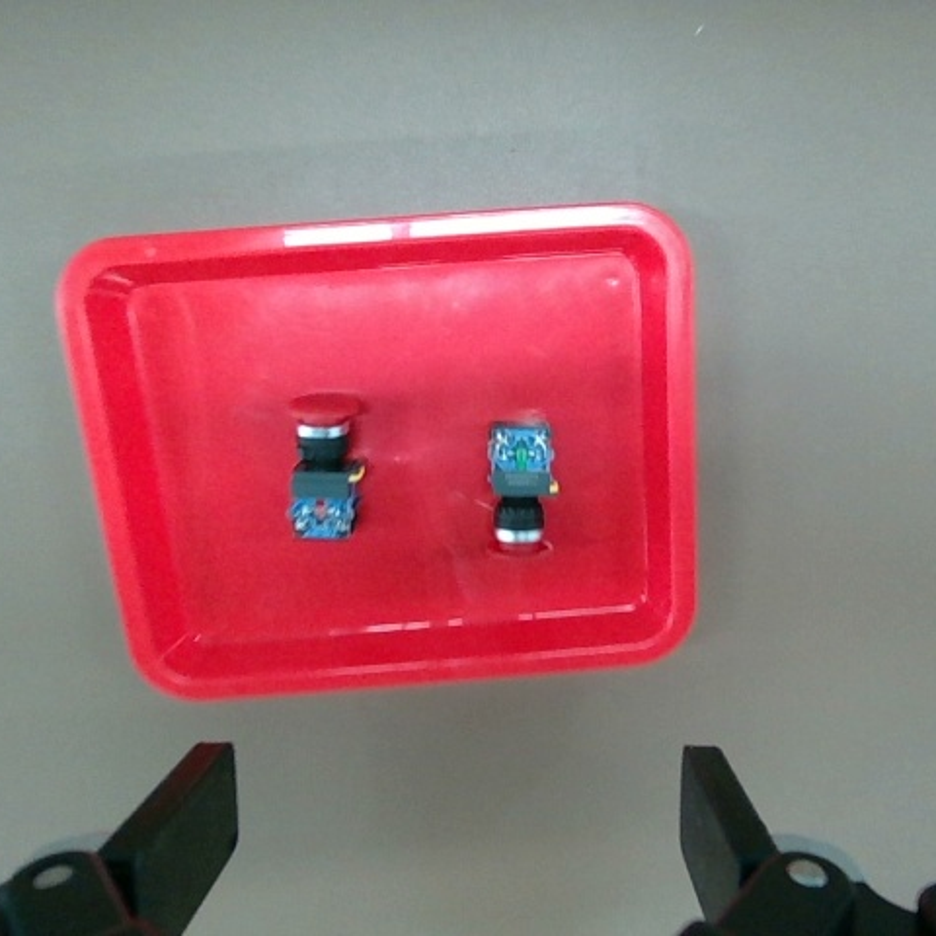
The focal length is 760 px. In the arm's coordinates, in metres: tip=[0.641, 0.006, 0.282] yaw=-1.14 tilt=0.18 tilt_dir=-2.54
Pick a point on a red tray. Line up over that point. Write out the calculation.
Red tray: pixel (192, 390)
Going straight down, the gripper lands at: (474, 450)
Gap right in the picture ≈ -0.159 m
Gap up in the picture ≈ 0.041 m
Picture right, in the arm's axes = (cos(yaw), sin(yaw)) = (cos(-1.14), sin(-1.14)) = (0.418, -0.909)
Picture up, in the arm's axes = (-sin(yaw), cos(yaw)) = (0.909, 0.418)
Move = gap right * picture right + gap up * picture up = -0.159 * (0.418, -0.909) + 0.041 * (0.909, 0.418) = (-0.029, 0.162) m
Target = tip + move = (0.641, 0.006) + (-0.029, 0.162) = (0.612, 0.168) m
Distance to move = sqrt((-0.029)^2 + 0.162^2) = 0.165 m
Lined up already (within 0.02 m)? 0.165 >= 0.02, so no
